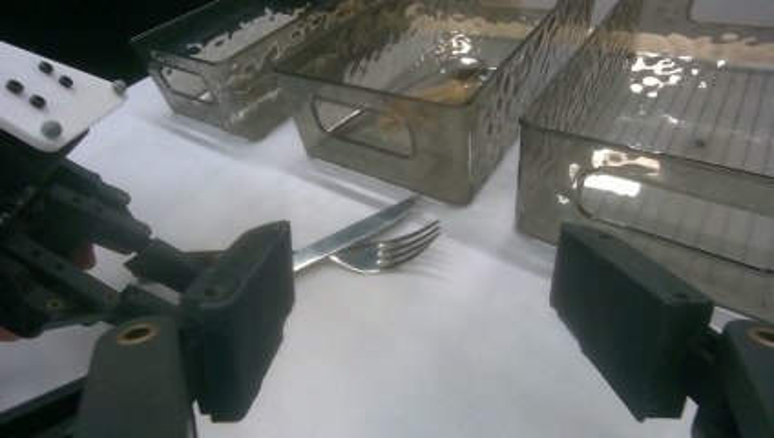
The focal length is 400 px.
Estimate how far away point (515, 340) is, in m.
0.19
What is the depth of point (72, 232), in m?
0.20
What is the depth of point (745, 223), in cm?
22.0
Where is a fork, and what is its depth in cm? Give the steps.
Pixel: (369, 258)
Edges: (343, 266), (435, 238)
Apparent size = √((435 − 343)² + (266 − 238)²) = 96 px
Real size ≈ 5.9 cm
Distance from the camera = focal length × real size ÷ apparent size = 400 × 5.9 ÷ 96 = 24.6 cm
